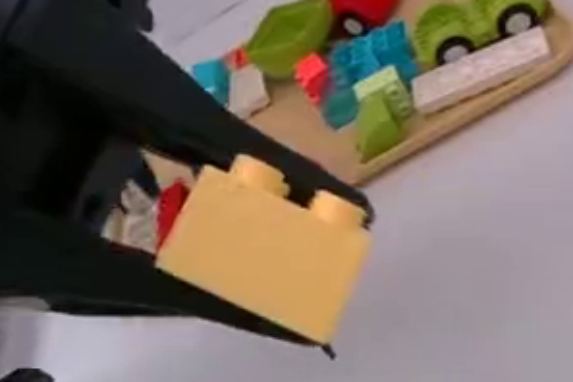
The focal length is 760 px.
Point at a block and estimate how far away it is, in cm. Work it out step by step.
Pixel: (494, 64)
Edges: (413, 99), (549, 43)
Apparent span = sqrt((549 - 413)^2 + (99 - 43)^2) = 147 px
Real span ≈ 9.8 cm
Distance = focal length * real span / apparent span = 760 * 9.8 / 147 = 50.7 cm
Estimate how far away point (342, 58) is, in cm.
58.6
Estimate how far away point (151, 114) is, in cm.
14.8
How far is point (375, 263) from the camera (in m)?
0.45
